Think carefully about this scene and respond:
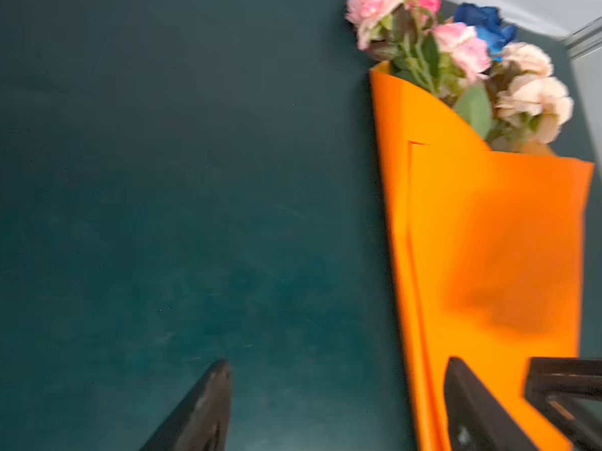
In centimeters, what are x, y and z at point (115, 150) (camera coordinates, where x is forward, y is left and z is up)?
(21.7, 11.1, 4.4)

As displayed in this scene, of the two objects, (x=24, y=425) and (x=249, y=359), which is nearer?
(x=24, y=425)

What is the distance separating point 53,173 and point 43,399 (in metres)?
0.109

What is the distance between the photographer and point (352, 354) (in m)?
0.261

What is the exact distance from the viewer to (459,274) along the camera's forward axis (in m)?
0.275

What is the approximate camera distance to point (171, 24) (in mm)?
239

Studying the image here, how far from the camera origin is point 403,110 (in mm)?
265

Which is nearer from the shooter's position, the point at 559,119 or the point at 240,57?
the point at 240,57

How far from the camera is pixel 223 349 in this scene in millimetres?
227

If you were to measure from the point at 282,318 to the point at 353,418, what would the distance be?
0.087m

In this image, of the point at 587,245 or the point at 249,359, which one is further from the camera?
the point at 587,245

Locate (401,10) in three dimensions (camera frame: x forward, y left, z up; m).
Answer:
(0.274, -0.089, 0.176)

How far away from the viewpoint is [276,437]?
233 millimetres

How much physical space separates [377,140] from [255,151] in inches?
4.46

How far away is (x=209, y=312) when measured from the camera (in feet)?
0.742

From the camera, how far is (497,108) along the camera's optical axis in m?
0.349

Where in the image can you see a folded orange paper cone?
(486, 237)
